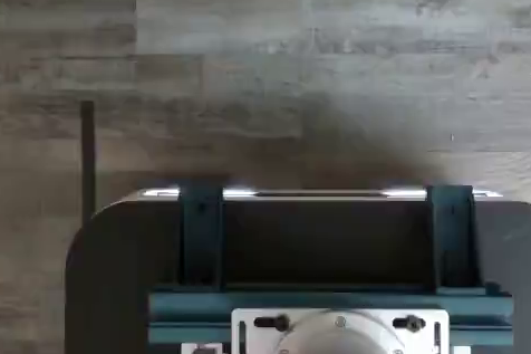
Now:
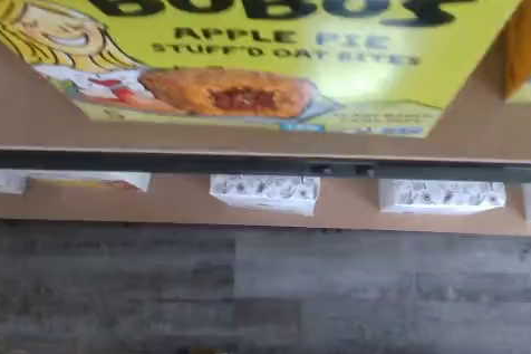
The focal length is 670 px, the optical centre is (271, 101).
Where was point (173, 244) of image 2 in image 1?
[73, 3]
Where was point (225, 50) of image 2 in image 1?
out of view
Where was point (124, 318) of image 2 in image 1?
[27, 75]
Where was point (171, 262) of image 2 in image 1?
[71, 21]
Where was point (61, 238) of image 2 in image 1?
out of view
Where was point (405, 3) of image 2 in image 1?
out of view
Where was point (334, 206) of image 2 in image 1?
out of view
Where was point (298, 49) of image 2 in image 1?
out of view
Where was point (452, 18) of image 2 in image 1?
out of view
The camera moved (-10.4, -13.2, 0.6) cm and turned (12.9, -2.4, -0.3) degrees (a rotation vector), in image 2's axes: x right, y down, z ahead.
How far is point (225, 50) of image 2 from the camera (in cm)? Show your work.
In image 1: out of view, so can't triangulate
Depth: about 21.7 cm
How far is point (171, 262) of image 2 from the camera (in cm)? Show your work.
In image 1: (71, 21)
Lens distortion: small
With the camera's turn undone = (71, 21) rotated by (-12.9, 2.4, 0.3) degrees = (102, 172)
Disparity in y = 172 - 262 = -90 px
Pixels from centre = 172 - 101 = 71 px
Depth = (focal length * move down - pixels from centre * move ahead) / disparity = (670 * (-13.2) - 71 * 0.6) / (-90) = (-8844 - 42.6) / (-90) = -8886.6 / (-90) = 98.7 cm
